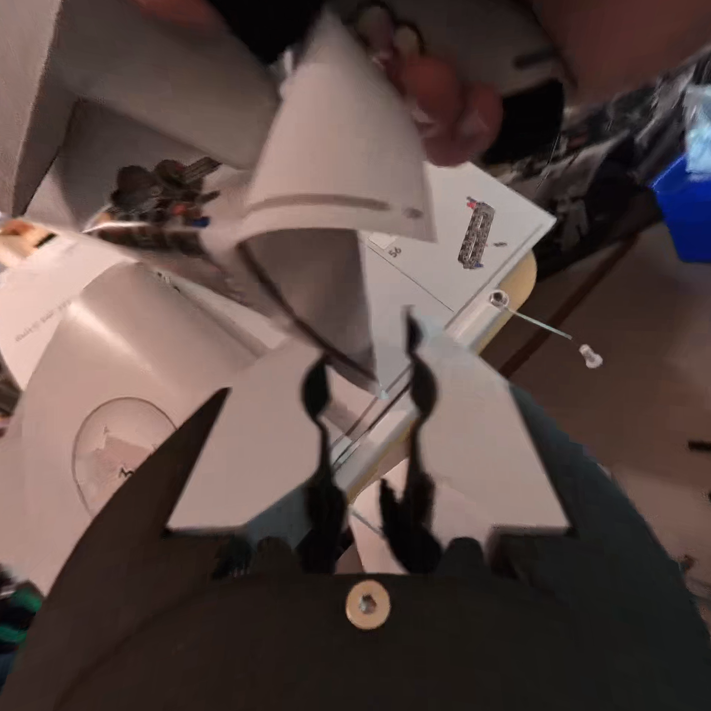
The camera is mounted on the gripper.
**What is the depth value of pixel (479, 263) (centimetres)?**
Depth: 26.7 centimetres.

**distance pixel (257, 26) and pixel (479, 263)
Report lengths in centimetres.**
Close to 22.2 centimetres.

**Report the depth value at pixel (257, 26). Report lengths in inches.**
That's 3.0 inches.

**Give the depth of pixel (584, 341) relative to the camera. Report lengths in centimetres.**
40.0 centimetres.

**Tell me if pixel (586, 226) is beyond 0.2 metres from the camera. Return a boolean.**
true

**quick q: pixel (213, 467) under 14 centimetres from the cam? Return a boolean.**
true

